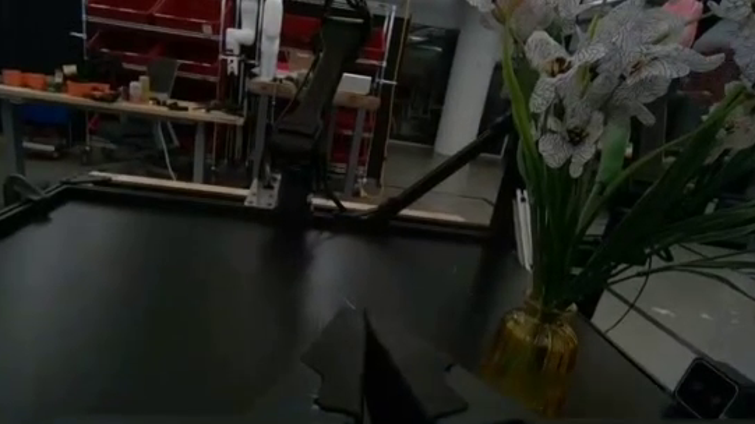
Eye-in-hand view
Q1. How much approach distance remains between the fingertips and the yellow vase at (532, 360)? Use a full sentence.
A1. The yellow vase at (532, 360) lies ahead of the gripper tips, along the gripper axis, by 16.9 centimeters.

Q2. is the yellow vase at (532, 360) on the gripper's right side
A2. yes

